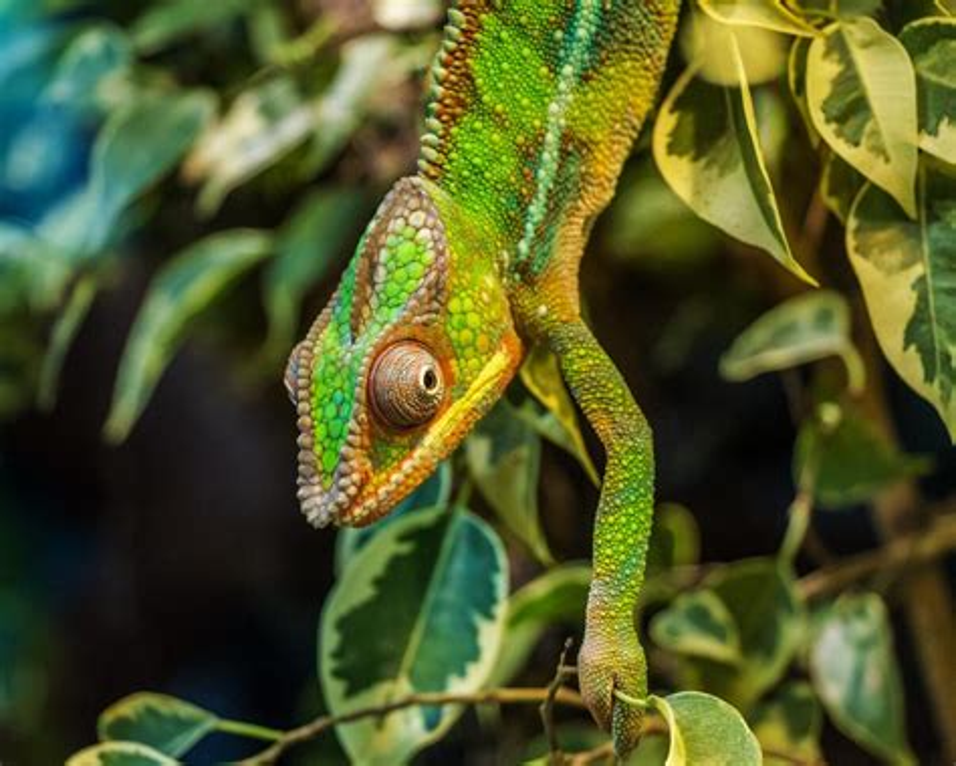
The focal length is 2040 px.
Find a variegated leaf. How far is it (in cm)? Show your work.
Position in the image: (721, 162)
Edge pixels: (680, 77), (807, 281)
Size in pixels = √((807 - 680)² + (281 - 77)²) = 240 px
Real size ≈ 3.8 cm
Depth = focal length · real size / size in pixels = 2040 · 3.8 / 240 = 32.3 cm
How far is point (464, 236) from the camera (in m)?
0.321
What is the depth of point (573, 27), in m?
0.326
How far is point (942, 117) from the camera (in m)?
0.307
